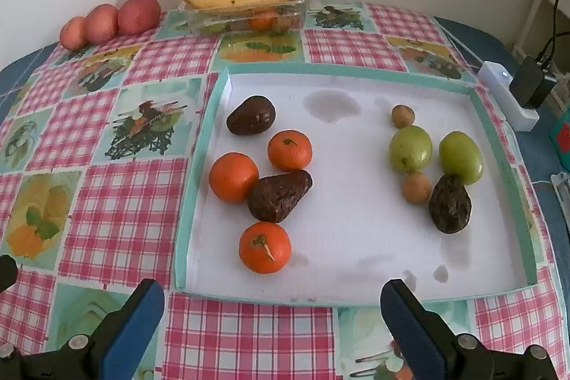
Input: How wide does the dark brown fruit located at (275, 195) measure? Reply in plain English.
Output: Width-wise, the dark brown fruit located at (275, 195) comes in at 3.2 centimetres.
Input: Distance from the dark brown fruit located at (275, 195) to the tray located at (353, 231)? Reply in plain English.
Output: The actual distance between the tray located at (353, 231) and the dark brown fruit located at (275, 195) is close to 6.9 centimetres.
